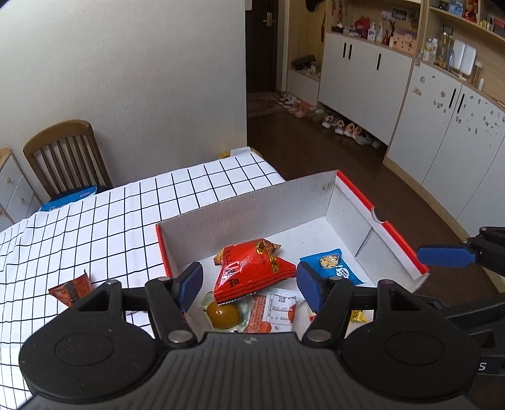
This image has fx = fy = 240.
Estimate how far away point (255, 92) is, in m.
2.630
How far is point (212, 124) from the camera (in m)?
1.139
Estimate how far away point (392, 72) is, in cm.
127.1
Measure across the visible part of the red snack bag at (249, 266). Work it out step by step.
Actual size ≈ 6.3 cm
Edge pixels: (241, 243), (258, 291)
Size in pixels = √((258 − 241)² + (291 − 243)²) = 51 px
